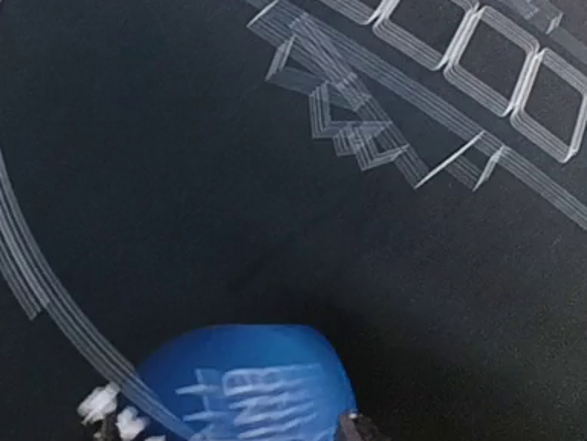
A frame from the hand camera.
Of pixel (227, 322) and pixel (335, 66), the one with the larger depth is pixel (335, 66).
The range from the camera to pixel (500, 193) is 196 mm.
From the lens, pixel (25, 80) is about 173 mm away.
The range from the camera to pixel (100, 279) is 160 mm.
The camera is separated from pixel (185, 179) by 174 mm.
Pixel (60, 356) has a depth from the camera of 151 mm.
